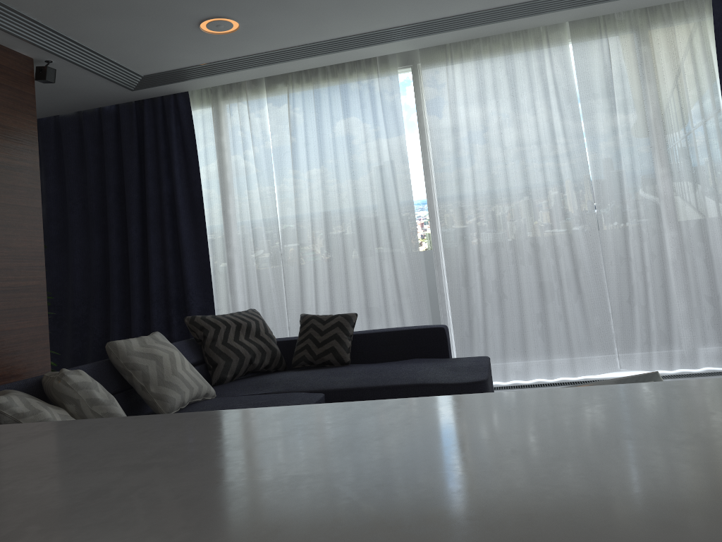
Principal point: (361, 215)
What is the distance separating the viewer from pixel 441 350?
4026mm

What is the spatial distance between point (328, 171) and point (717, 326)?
298 centimetres

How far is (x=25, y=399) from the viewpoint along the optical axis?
214 cm

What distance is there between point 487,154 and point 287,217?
1.65 meters

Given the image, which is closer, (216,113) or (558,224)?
(558,224)

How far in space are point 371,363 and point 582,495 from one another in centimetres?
393

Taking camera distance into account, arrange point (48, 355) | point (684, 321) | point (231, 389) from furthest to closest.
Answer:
point (684, 321) > point (48, 355) > point (231, 389)

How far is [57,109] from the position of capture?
208 inches

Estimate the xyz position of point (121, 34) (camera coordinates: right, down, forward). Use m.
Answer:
(-1.52, -1.14, 3.95)

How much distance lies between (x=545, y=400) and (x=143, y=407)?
3.08 meters

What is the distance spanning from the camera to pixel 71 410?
2.32m

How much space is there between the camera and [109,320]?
17.2ft

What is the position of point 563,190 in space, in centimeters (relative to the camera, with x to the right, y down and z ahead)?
(145, -18, 446)

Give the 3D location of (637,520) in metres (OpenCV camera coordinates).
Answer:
(0.11, 0.12, 0.25)

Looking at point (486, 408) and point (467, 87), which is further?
point (467, 87)

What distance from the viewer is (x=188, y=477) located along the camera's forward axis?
0.38 m

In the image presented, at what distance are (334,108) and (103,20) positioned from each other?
1.87 m

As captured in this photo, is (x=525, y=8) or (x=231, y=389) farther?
(x=525, y=8)

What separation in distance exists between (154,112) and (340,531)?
5395 mm

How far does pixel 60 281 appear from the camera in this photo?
17.6 ft

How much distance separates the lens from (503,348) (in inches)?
177

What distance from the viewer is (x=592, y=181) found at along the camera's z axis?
14.7ft

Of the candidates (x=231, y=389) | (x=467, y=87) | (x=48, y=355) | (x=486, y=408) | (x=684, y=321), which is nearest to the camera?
(x=486, y=408)
